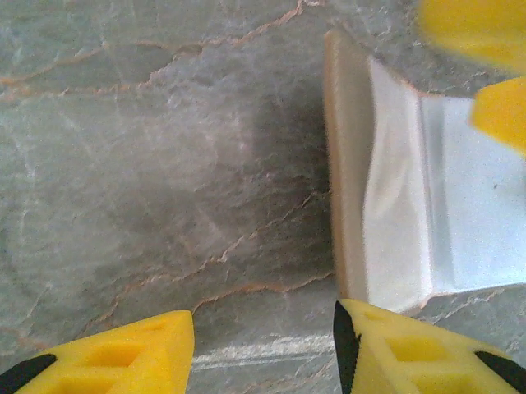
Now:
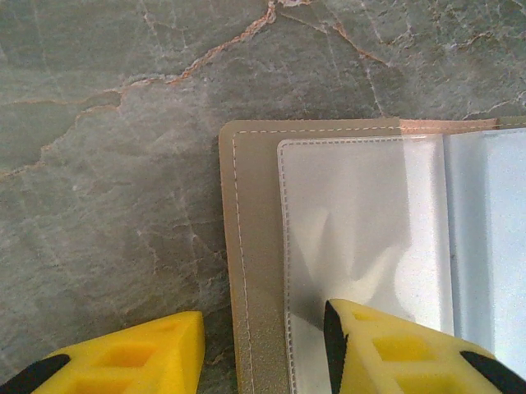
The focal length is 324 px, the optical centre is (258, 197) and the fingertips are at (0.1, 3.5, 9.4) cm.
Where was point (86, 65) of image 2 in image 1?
[182, 25]
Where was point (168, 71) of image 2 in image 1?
[232, 36]
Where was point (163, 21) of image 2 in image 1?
[231, 4]
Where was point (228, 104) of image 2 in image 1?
[269, 62]
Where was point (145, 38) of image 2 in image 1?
[219, 14]
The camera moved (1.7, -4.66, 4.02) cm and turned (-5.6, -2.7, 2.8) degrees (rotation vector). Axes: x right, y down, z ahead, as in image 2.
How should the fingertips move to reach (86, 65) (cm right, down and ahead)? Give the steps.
Same point in image 1: (182, 25)
Lens distortion: small
Corrected for the turn = (182, 25) rotated by (5.6, 2.7, -2.8) degrees = (185, -12)
Shift in x = 185 − 86 = 99 px
Pixels from centre = 185 − 258 = -73 px
Depth = (focal length × move right − pixels from centre × move ahead) / shift = (324 × 1.7 − (-73) × 4.02) / 99 = (550.8 − (-293.46)) / 99 = 844.26 / 99 = 8.5 cm
Right of the camera = (x − centre x) × depth / focal length = (86 − 258) × 8.5 / 324 = -4.5 cm
Down from the camera = (y − centre y) × depth / focal length = (65 − 197) × 8.5 / 324 = -3.5 cm
Offset = (right, down, depth) − fingertips = (-4.5, -3.5, 8.5) − (0.1, 3.5, 9.4) = (-4.6, -7.0, -0.9) cm
Between the fingers? no
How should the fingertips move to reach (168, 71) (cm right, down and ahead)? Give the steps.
Same point in image 1: (232, 36)
Lens distortion: small
Corrected for the turn = (232, 36) rotated by (5.6, 2.7, -2.8) degrees = (237, -4)
Shift in y = -4 − 71 = -75 px
Pixels from centre = -4 − 197 = -201 px
Depth = (focal length × move down − pixels from centre × move ahead) / shift = (324 × (-4.66) − (-201) × 4.02) / (-75) = (-1509.84 − (-808.02)) / (-75) = -701.82 / (-75) = 9.4 cm
Right of the camera = (x − centre x) × depth / focal length = (168 − 258) × 9.4 / 324 = -2.6 cm
Down from the camera = (y − centre y) × depth / focal length = (71 − 197) × 9.4 / 324 = -3.7 cm
Offset = (right, down, depth) − fingertips = (-2.6, -3.7, 9.4) − (0.1, 3.5, 9.4) = (-2.7, -7.2, 0.0) cm
Between the fingers? no
